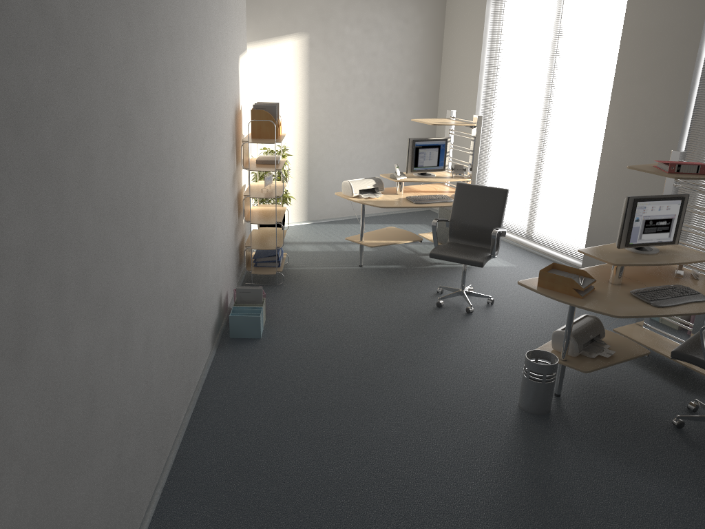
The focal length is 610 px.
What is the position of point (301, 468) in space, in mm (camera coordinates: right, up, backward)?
(-286, -1139, -3405)

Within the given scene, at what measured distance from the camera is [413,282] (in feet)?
20.1

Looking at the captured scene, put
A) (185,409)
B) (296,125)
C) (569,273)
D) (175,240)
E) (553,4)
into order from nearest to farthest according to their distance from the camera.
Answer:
(175,240)
(185,409)
(569,273)
(553,4)
(296,125)

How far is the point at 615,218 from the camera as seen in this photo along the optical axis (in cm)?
609

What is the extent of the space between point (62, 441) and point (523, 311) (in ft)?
14.1

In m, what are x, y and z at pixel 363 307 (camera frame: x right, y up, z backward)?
(0.10, -0.39, -5.51)

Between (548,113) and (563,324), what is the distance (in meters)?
2.65

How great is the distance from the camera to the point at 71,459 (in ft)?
6.96

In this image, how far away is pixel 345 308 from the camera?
548cm

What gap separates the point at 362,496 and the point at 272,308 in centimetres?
249

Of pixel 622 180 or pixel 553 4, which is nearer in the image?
pixel 622 180

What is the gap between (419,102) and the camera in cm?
822

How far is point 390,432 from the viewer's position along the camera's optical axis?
375cm

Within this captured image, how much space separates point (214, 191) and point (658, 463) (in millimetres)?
3457

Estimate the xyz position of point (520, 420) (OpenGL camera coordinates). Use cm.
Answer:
(108, -100, -392)

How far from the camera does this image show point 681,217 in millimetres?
4378

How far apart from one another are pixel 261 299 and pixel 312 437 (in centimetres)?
165

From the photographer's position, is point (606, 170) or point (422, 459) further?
point (606, 170)

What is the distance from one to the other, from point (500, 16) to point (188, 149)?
4934 millimetres

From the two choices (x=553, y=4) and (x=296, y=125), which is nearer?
(x=553, y=4)

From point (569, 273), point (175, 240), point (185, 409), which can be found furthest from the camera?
point (569, 273)

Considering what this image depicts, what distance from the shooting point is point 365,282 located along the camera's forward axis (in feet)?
20.0

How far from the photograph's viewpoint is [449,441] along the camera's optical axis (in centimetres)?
368
